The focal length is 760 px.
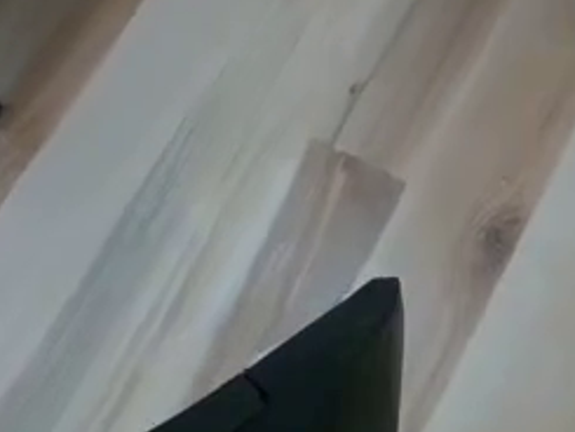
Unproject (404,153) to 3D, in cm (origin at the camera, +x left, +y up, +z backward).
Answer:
(-4.2, 2.2, -26.9)

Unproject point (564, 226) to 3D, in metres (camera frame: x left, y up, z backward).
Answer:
(-0.093, -0.004, -0.245)

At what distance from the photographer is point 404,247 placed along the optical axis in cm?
26.0

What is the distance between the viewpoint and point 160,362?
0.274 metres

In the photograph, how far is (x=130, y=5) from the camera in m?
0.318

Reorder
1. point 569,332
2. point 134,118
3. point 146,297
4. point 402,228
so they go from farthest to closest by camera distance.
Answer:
point 134,118 → point 146,297 → point 402,228 → point 569,332

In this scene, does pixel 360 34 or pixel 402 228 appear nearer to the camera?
pixel 402 228

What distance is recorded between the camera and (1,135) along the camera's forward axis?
31.7cm

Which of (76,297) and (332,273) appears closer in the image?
(332,273)

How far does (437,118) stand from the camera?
10.59 inches

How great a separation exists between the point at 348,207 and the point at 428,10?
0.269ft

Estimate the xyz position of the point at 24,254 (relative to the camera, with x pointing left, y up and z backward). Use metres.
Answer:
(0.091, -0.013, -0.300)

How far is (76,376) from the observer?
11.08 inches

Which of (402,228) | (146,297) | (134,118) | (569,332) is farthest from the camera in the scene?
(134,118)

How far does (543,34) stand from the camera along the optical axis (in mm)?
266

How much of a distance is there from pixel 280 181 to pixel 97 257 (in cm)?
7.0

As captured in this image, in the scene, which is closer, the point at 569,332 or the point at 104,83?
the point at 569,332

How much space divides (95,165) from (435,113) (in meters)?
0.127

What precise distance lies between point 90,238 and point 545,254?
0.530 ft

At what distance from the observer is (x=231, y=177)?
0.936 feet

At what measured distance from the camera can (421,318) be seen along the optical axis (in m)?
0.252

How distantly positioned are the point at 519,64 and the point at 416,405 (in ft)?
0.411

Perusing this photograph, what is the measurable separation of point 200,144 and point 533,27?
0.131 meters
